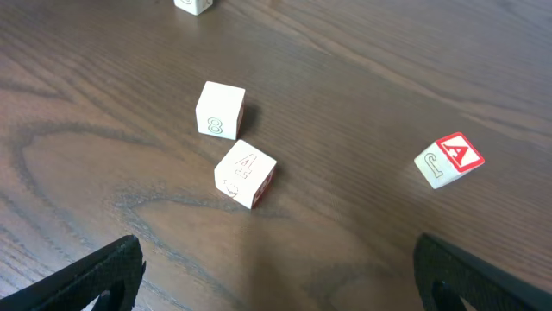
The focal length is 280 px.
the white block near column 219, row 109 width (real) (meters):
0.031
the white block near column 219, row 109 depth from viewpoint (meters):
0.196
